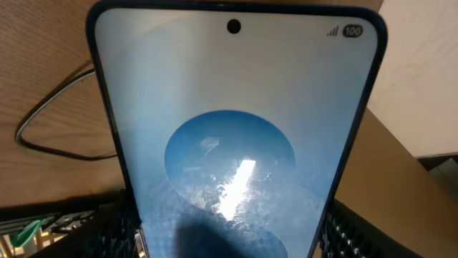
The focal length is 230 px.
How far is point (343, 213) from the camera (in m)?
0.08
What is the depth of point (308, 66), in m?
0.06
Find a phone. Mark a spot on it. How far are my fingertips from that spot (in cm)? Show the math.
Where the fingertips would meet: at (228, 211), depth ≈ 9.5 cm
Phone: at (236, 81), depth ≈ 6.4 cm
Forward = object depth - fingertip depth = 6.4 - 9.5 = -3.1 cm
Right of the fingertips ≈ 0.2 cm
Down from the fingertips ≈ -4.7 cm
Total distance = √(forward² + right² + down²) = √((-3.1)² + 0.2² + (-4.7)²) = 5.6 cm
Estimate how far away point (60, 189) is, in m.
0.40
